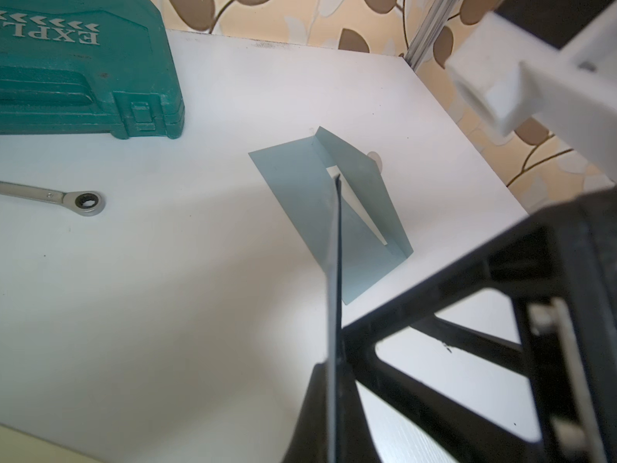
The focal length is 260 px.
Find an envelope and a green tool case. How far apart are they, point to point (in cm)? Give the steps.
Envelope: at (299, 166), depth ≈ 35.3 cm
Green tool case: at (69, 65), depth ≈ 24.3 cm
Difference in the image plane ≈ 21.2 cm
Depth difference = 35.3 − 24.3 = 11.0 cm
Distance = √(difference in the image plane² + depth difference²) = √(21.2² + 11.0²) = 23.9 cm
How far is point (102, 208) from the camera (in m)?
0.24
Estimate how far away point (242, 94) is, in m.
0.39
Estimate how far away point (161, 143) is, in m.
0.30
